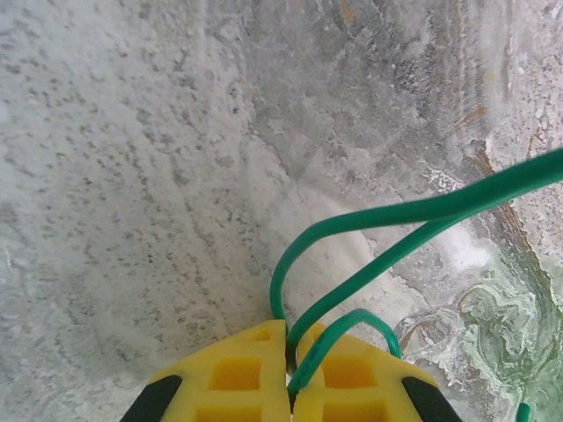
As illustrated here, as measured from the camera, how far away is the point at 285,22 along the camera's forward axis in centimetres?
7.6

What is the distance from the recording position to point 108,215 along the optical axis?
73mm

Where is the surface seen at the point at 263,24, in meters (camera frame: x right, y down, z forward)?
(-0.005, -0.041, 0.074)

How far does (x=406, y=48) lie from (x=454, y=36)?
0.054ft

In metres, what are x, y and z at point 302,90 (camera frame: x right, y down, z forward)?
(0.004, -0.028, 0.081)

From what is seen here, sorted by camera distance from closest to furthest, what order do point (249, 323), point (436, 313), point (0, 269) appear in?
point (0, 269) → point (249, 323) → point (436, 313)

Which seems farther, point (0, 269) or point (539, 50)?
point (539, 50)

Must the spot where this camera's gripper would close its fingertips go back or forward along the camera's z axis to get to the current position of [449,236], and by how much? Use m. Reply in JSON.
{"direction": "forward", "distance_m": 0.019}

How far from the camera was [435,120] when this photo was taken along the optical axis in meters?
0.098

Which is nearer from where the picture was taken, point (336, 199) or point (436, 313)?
point (336, 199)

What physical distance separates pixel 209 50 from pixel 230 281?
0.176 ft

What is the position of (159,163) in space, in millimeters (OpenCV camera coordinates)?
(-27, -10, 74)

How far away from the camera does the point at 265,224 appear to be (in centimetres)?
8.7

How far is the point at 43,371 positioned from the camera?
0.248 feet

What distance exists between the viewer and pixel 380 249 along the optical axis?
10.2cm

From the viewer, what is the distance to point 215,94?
74mm

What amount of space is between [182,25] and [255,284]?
6.1 centimetres

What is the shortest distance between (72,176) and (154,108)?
21 millimetres

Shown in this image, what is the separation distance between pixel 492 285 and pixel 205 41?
0.126m

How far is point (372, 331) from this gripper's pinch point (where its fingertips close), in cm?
3.2

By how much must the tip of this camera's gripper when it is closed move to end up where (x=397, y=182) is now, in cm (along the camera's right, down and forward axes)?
(3.1, -4.3, 0.6)

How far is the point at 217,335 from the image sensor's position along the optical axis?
3.52 inches

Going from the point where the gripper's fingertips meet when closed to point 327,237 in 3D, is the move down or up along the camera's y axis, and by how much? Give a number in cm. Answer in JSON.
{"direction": "up", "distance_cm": 2.8}

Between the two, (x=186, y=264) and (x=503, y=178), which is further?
(x=186, y=264)

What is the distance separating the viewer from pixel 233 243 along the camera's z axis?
8.5 centimetres

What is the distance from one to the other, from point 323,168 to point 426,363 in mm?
86

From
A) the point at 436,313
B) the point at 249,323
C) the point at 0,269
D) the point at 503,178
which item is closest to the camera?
the point at 503,178
